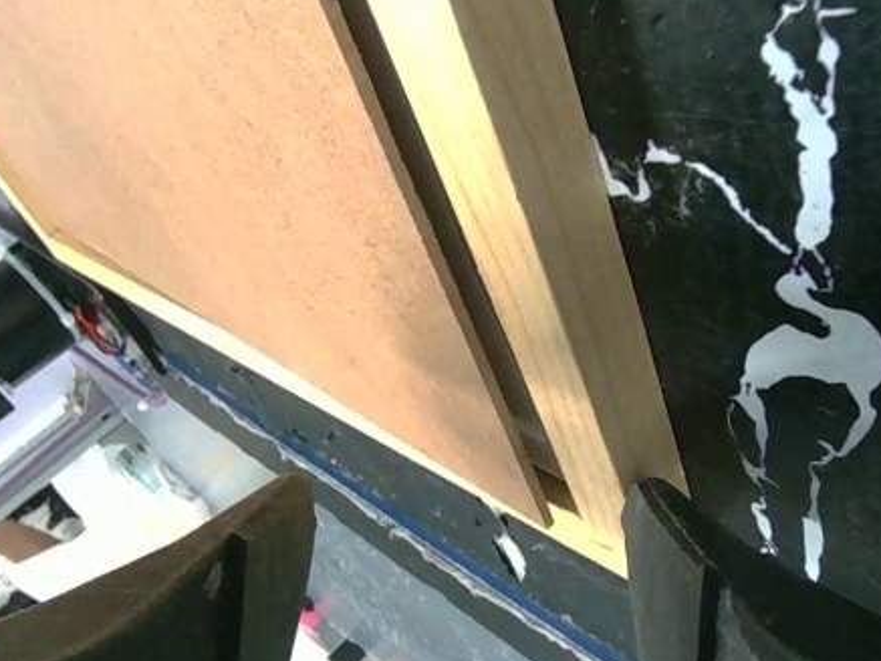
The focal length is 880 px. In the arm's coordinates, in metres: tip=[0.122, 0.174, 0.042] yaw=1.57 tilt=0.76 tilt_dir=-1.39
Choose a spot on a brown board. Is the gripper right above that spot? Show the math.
Brown board: at (132, 53)
Where the gripper would land: (545, 414)
Offset right in the image ≈ -0.114 m
Offset up in the image ≈ 0.020 m
Image right, in the arm's axes = (cos(yaw), sin(yaw)) = (cos(1.57), sin(1.57)) = (0.001, 1.000)
Image up, in the arm's axes = (-sin(yaw), cos(yaw)) = (-1.000, 0.001)
Move = offset right · image right + offset up · image up = -0.114 · (0.001, 1.000) + 0.020 · (-1.000, 0.001) = (-0.020, -0.114) m
Target = tip + move = (0.122, 0.174) + (-0.020, -0.114) = (0.102, 0.060) m
Distance to move = √((-0.020)² + (-0.114)²) = 0.116 m
Lined up (within 0.02 m)? 0.116 ≥ 0.02, so no
